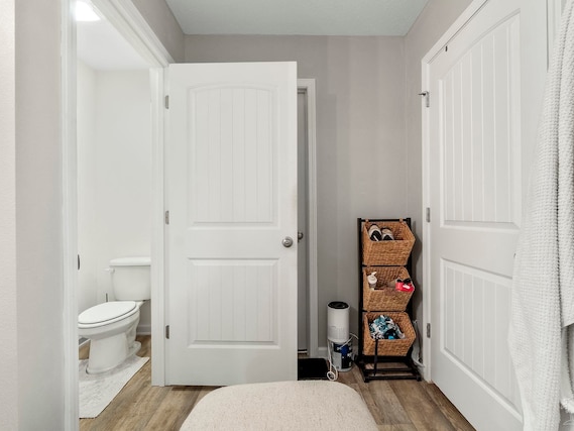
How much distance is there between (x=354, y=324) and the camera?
2.44 metres

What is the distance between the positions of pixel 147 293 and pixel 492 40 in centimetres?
291

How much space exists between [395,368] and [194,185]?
1824 mm

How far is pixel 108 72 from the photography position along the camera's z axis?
296 centimetres

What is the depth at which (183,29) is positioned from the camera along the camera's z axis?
233cm

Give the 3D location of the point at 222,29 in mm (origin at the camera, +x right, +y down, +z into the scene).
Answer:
(-467, -1347, 2315)

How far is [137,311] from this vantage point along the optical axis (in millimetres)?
2447

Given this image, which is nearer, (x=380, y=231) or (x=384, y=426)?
(x=384, y=426)

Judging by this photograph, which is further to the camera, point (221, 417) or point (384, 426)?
point (384, 426)

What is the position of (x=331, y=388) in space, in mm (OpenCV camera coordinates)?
(141, 547, 1002)

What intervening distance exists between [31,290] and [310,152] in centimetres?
183

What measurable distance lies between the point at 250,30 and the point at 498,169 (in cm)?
191

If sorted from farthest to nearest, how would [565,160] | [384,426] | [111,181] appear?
[111,181], [384,426], [565,160]

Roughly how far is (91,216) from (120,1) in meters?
2.01

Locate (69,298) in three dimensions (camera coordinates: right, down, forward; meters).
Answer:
(-0.78, 0.30, 1.16)

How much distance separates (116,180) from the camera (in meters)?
2.95

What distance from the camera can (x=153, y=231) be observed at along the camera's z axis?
2053mm

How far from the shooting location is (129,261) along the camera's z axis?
108 inches

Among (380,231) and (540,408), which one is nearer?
(540,408)

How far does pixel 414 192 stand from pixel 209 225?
1.46 meters

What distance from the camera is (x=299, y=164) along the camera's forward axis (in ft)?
8.08

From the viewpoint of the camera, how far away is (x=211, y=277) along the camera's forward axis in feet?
6.65

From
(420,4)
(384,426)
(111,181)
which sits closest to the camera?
(384,426)
